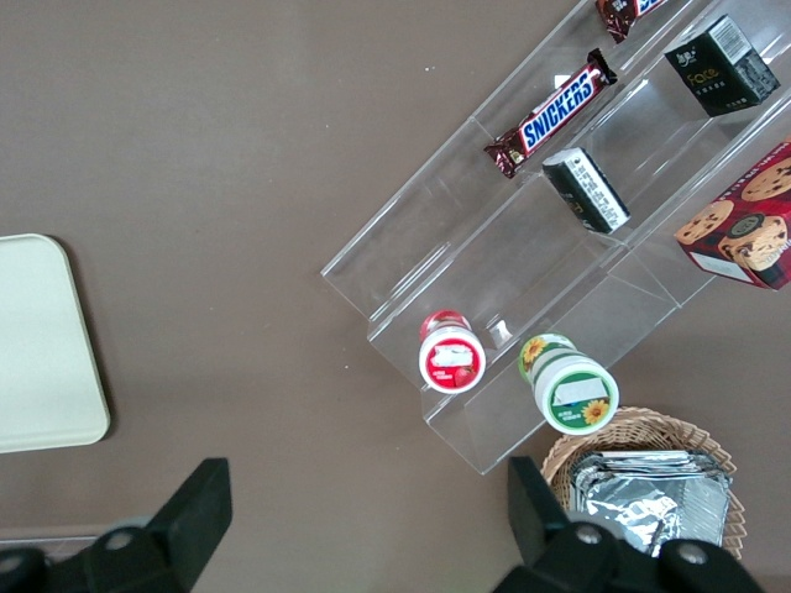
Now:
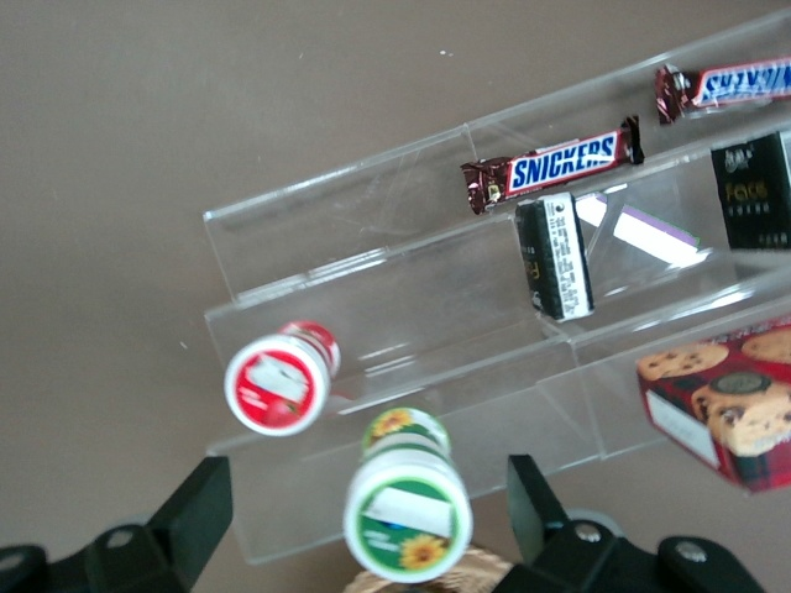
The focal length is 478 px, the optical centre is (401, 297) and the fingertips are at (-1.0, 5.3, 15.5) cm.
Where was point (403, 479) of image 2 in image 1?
[565, 376]
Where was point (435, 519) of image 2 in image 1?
[595, 389]
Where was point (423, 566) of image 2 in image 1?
[599, 418]
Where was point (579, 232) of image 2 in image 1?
[596, 169]
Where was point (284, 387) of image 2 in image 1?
[458, 359]
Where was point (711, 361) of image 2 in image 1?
[723, 215]
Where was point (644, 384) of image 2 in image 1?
[686, 248]
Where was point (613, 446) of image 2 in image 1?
[683, 297]
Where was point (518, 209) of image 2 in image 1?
[545, 168]
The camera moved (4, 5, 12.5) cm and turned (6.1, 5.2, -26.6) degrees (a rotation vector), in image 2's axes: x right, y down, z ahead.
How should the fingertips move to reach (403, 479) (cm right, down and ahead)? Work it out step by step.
Same point in image 1: (565, 376)
Lens distortion: small
Corrected for the turn = (565, 376) rotated by (-6.1, -5.2, 26.6) degrees = (459, 482)
Disparity in x = 459 − 403 = 56 px
Pixels from centre = 459 − 401 = 58 px
Depth = (focal length × move right − pixels from centre × move ahead) ÷ disparity = (478 × 4 − 58 × 12.5) ÷ 56 = (1912 − 725) ÷ 56 = 1187 ÷ 56 = 21.2 cm
Right of the camera = (x − centre x) × depth ÷ focal length = (403 − 401) × 21.2 ÷ 478 = 0.1 cm
Down from the camera = (y − centre y) × depth ÷ focal length = (479 − 297) × 21.2 ÷ 478 = 8.1 cm
From the fingertips = (right, down, depth) − fingertips = (0.1, 8.1, 21.2) − (-1.0, 5.3, 15.5) = (1.1, 2.8, 5.7) cm
Is that point where the fingertips would close? no
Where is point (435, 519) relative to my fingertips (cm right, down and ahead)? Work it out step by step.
Same point in image 1: (595, 389)
Lens distortion: small
Corrected for the turn = (595, 389) rotated by (-6.1, -5.2, 26.6) degrees = (480, 507)
Disparity in x = 480 − 435 = 45 px
Pixels from centre = 480 − 401 = 79 px
Depth = (focal length × move right − pixels from centre × move ahead) ÷ disparity = (478 × 4 − 79 × 12.5) ÷ 45 = (1912 − 987.5) ÷ 45 = 924.5 ÷ 45 = 20.5 cm
Right of the camera = (x − centre x) × depth ÷ focal length = (435 − 401) × 20.5 ÷ 478 = 1.5 cm
Down from the camera = (y − centre y) × depth ÷ focal length = (519 − 297) × 20.5 ÷ 478 = 9.5 cm
From the fingertips = (right, down, depth) − fingertips = (1.5, 9.5, 20.5) − (-1.0, 5.3, 15.5) = (2.5, 4.2, 5.0) cm
Is that point where the fingertips would close? no
